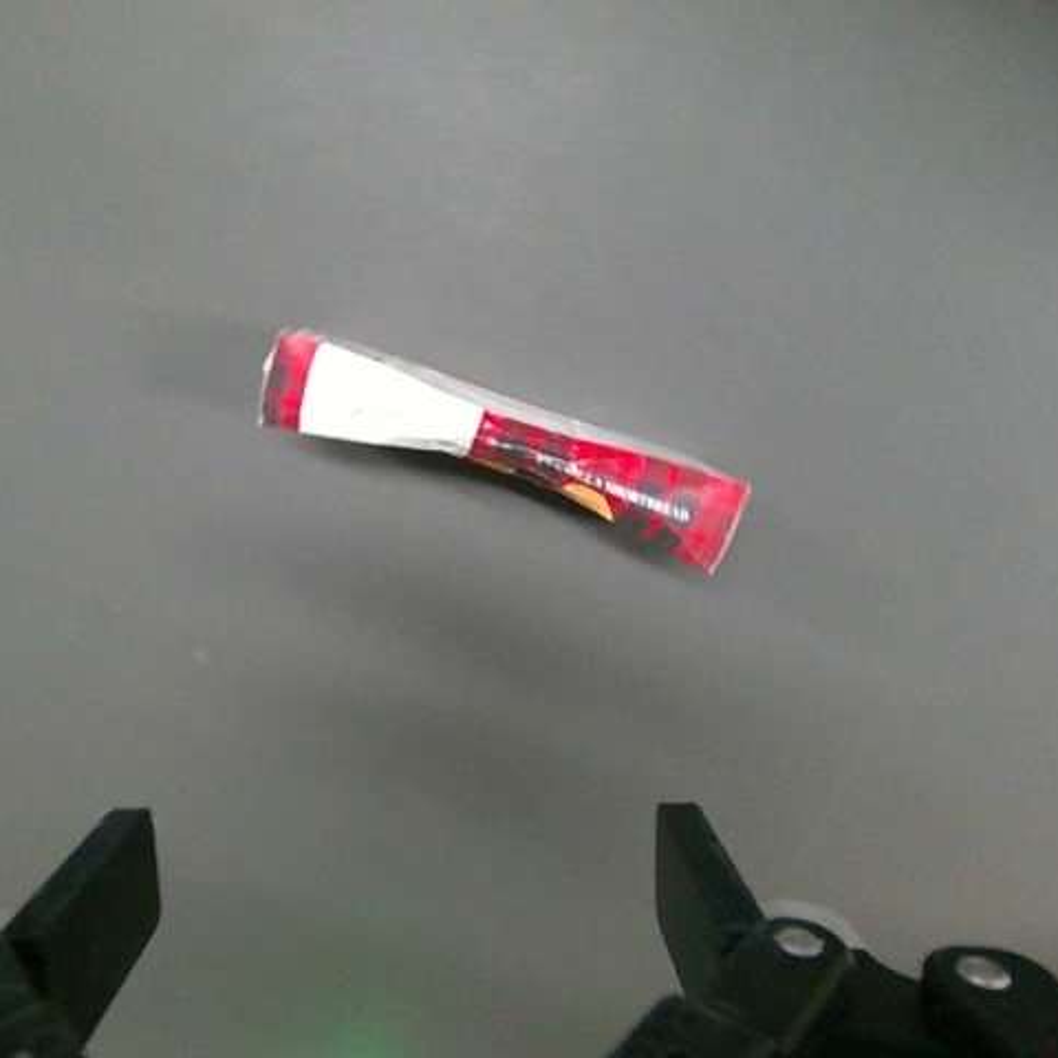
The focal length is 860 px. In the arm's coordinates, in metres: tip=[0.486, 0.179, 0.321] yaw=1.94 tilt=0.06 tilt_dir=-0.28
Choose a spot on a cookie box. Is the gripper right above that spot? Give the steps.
Cookie box: pixel (501, 448)
Spot straight below the gripper: (457, 513)
Gap right in the picture ≈ 0.023 m
Gap up in the picture ≈ 0.048 m
Picture right, in the arm's axes = (cos(yaw), sin(yaw)) = (cos(1.94), sin(1.94)) = (-0.361, 0.933)
Picture up, in the arm's axes = (-sin(yaw), cos(yaw)) = (-0.933, -0.361)
Move = gap right × picture right + gap up × picture up = 0.023 × (-0.361, 0.933) + 0.048 × (-0.933, -0.361) = (-0.053, 0.004) m
Goal = tip + move = (0.486, 0.179) + (-0.053, 0.004) = (0.433, 0.183) m
Length of the move = √((-0.053)² + 0.004²) = 0.053 m
Lined up (within 0.02 m)? 0.053 ≥ 0.02, so no
